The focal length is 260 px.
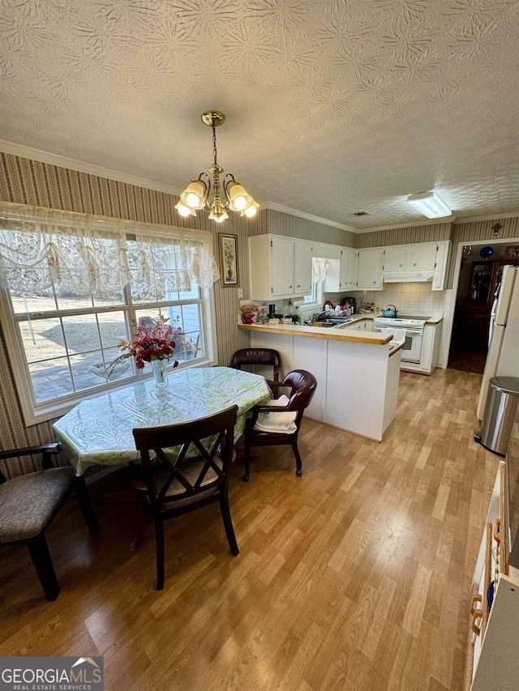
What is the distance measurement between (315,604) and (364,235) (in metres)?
5.35

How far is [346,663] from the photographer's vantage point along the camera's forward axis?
3.66 ft

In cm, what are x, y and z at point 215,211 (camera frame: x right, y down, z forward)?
(-26, -78, 153)

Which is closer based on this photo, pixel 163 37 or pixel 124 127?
pixel 163 37

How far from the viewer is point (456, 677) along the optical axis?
1062mm

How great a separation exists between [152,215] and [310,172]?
147 centimetres

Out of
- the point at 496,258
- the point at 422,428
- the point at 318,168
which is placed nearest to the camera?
the point at 318,168

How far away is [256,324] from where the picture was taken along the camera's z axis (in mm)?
3262

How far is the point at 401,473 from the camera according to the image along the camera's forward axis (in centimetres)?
220

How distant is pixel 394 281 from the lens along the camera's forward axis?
4.81 metres

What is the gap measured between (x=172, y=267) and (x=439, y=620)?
3000mm

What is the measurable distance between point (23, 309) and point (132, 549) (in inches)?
68.7

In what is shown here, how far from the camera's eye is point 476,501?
1.91m

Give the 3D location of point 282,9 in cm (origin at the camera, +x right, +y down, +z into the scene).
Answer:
(8, -112, 88)

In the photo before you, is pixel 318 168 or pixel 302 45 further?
pixel 318 168

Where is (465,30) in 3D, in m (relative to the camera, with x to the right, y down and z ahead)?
(0.75, -1.14, 0.96)

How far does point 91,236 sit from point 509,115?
2775 millimetres

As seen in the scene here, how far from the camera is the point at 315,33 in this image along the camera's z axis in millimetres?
971

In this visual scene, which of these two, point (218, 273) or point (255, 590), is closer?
point (255, 590)

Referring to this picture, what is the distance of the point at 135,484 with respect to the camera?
151 cm

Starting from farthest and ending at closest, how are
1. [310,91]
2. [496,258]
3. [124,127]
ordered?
[496,258], [124,127], [310,91]

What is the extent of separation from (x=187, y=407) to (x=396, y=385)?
7.20 ft

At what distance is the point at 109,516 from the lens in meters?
1.88
